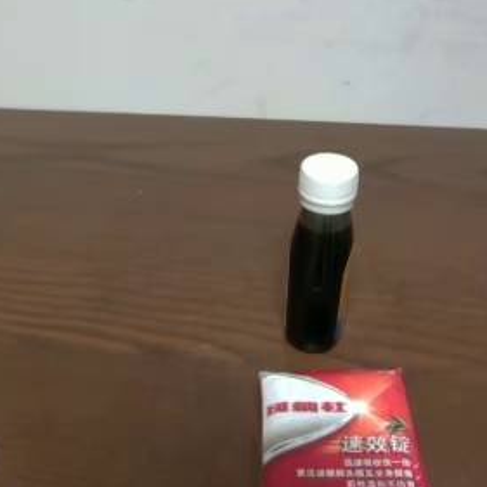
Operator: Please compare the white cap and the red packet and say which is nearer to the camera.
Robot: red packet
Operator: Does the white cap stretch wider than 5 cm?
Robot: No.
